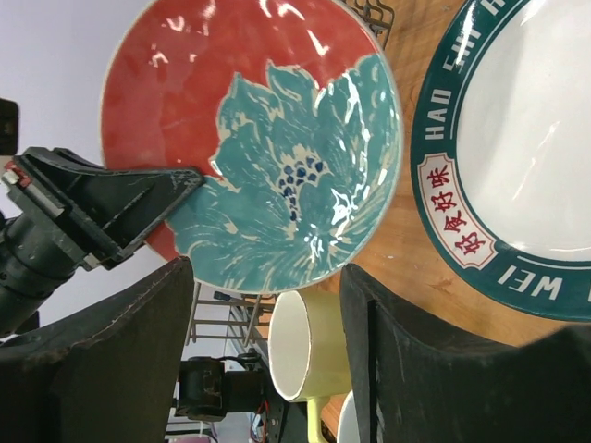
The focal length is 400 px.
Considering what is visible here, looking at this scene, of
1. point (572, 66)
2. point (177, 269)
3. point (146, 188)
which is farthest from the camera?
point (146, 188)

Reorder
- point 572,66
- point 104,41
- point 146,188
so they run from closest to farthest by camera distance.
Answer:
point 572,66 < point 146,188 < point 104,41

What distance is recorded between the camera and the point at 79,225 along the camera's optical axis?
0.897ft

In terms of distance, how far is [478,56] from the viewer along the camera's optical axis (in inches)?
9.93

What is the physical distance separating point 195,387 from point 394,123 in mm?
498

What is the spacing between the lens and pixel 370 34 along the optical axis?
22.2 cm

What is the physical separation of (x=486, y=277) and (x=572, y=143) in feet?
0.265

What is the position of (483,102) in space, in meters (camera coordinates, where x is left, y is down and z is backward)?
(-0.117, -0.075, -0.251)

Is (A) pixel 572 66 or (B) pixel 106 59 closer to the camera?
(A) pixel 572 66

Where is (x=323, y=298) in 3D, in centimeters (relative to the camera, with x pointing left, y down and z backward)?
(-2.0, 5.7, -29.8)

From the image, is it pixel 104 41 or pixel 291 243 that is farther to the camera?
pixel 104 41

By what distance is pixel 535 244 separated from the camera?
21.2 centimetres

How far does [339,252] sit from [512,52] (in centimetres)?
15.8

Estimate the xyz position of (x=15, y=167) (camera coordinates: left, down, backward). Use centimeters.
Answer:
(19.2, -3.7, -26.2)

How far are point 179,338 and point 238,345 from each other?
737 mm

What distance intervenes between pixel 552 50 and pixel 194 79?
0.700 feet

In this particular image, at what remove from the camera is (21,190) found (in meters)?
0.262

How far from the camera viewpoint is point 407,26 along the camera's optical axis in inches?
15.80

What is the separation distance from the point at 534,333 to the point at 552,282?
64 mm

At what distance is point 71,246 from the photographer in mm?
266

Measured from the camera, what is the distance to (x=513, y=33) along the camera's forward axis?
23.3 cm

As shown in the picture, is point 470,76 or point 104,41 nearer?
point 470,76

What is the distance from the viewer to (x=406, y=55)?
0.398 meters
